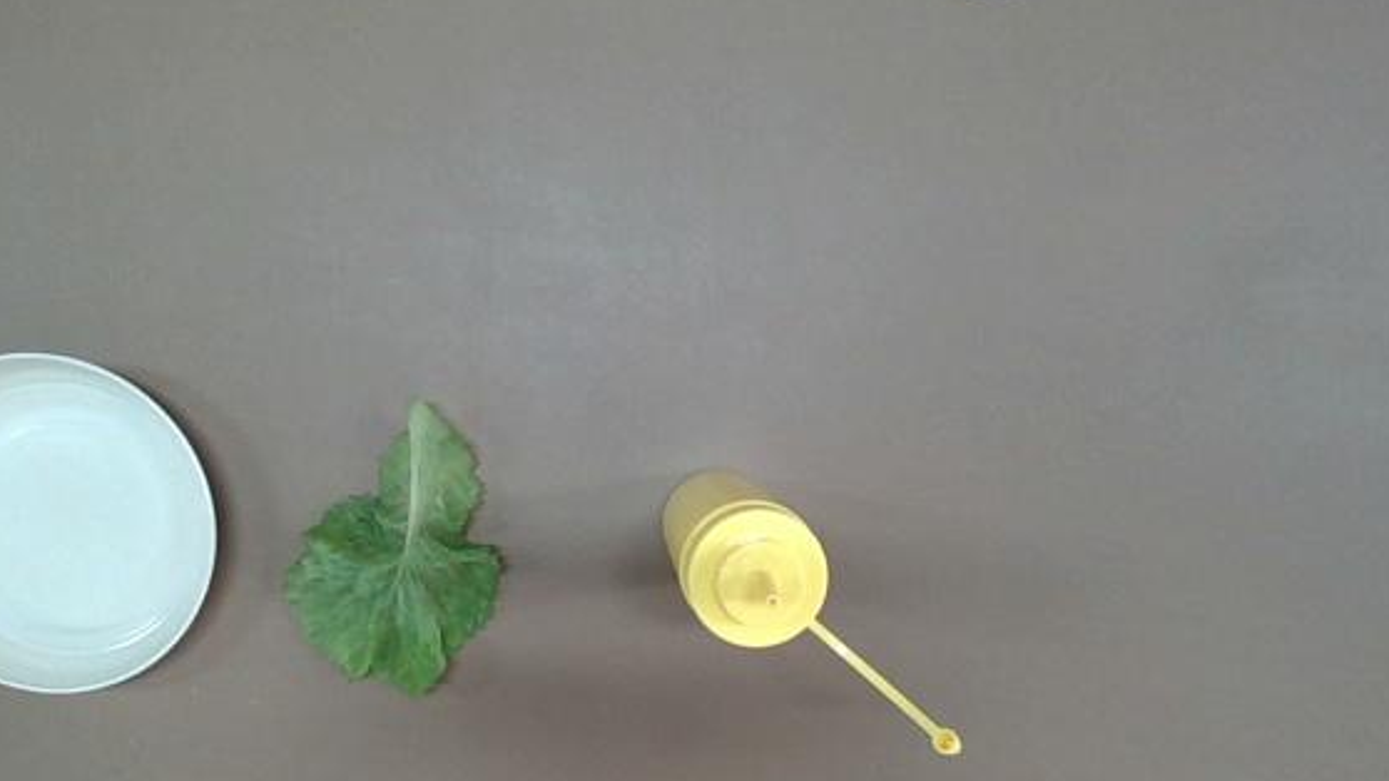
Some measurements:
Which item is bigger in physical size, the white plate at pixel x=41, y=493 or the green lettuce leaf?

The white plate

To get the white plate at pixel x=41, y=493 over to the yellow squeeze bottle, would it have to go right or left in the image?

Right

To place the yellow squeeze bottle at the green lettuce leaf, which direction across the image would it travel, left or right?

Left

